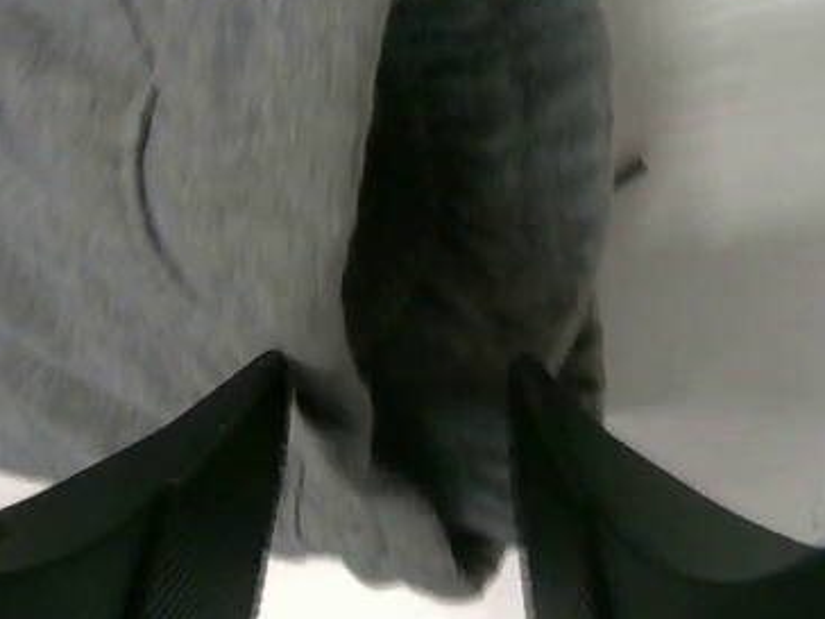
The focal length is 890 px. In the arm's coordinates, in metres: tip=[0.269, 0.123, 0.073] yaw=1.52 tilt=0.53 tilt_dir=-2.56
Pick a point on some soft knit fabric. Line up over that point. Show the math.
Soft knit fabric: pixel (128, 80)
Where the gripper would land: (437, 315)
Offset right in the image ≈ -0.065 m
Offset up in the image ≈ 0.038 m
Image right, in the arm's axes = (cos(yaw), sin(yaw)) = (cos(1.52), sin(1.52)) = (0.051, 0.999)
Image up, in the arm's axes = (-sin(yaw), cos(yaw)) = (-0.999, 0.051)
Move = offset right × image right + offset up × image up = -0.065 × (0.051, 0.999) + 0.038 × (-0.999, 0.051) = (-0.041, -0.063) m
Goal = tip + move = (0.269, 0.123) + (-0.041, -0.063) = (0.228, 0.060) m
Distance to move = √((-0.041)² + (-0.063)²) = 0.075 m
Lined up already (within 0.02 m)? 0.075 ≥ 0.02, so no
